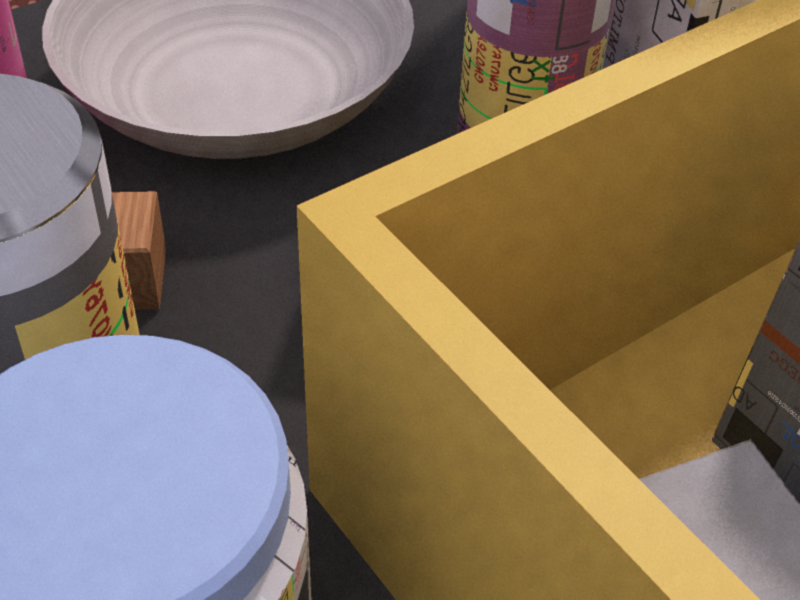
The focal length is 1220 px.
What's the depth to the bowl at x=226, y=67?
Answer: about 52.1 cm
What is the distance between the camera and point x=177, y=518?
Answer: about 24.7 cm
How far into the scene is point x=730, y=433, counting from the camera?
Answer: about 37.7 cm
